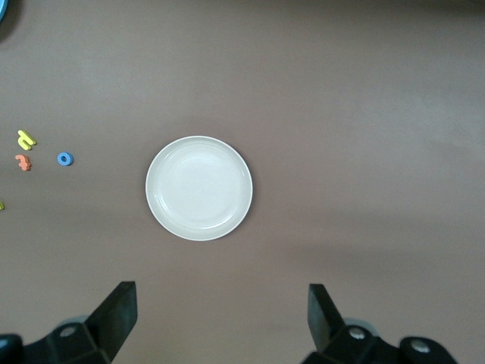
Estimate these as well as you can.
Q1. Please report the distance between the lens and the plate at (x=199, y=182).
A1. Around 56.0 centimeters.

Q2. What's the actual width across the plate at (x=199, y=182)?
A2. Around 19.8 centimeters.

